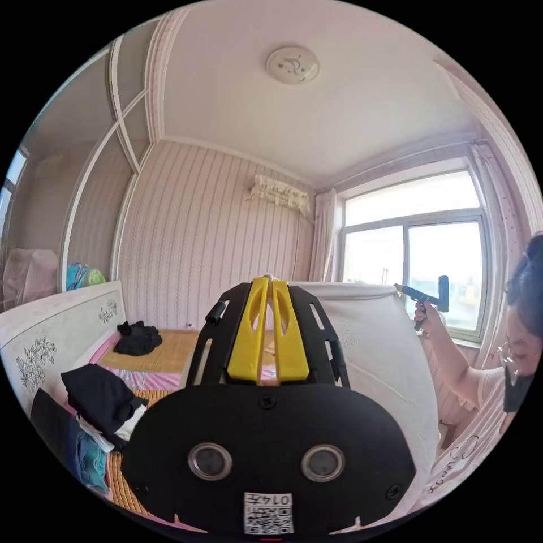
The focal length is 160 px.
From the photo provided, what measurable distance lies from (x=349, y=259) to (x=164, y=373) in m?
2.93

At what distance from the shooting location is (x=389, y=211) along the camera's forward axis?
79.16 inches

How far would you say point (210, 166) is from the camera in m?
1.91

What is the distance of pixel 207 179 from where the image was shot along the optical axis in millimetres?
1918

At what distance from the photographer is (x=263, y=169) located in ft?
7.58

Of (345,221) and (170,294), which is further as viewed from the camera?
(345,221)

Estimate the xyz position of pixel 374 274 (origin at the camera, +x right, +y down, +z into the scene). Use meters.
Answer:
(1.550, -0.034, 2.170)

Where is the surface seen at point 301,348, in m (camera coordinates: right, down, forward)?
(0.013, 0.034, 0.071)

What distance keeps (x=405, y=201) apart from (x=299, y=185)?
184.6 cm

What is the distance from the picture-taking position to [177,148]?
1.62 meters

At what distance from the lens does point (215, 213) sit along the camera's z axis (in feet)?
6.64

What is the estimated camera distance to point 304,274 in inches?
109.31

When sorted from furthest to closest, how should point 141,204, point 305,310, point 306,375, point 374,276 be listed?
point 374,276, point 141,204, point 305,310, point 306,375

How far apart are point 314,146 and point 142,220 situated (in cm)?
259.8

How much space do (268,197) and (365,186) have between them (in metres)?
1.65

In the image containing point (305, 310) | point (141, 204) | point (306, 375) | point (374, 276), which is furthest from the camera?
point (374, 276)

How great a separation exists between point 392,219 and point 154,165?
3.57m

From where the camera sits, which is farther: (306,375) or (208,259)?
(208,259)

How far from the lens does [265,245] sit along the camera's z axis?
2.41 meters

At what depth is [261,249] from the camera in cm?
237.4

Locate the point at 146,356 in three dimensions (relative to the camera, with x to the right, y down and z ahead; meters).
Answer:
(-1.177, 0.741, 1.092)

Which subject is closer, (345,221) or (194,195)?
(194,195)

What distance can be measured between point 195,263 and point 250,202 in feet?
3.92
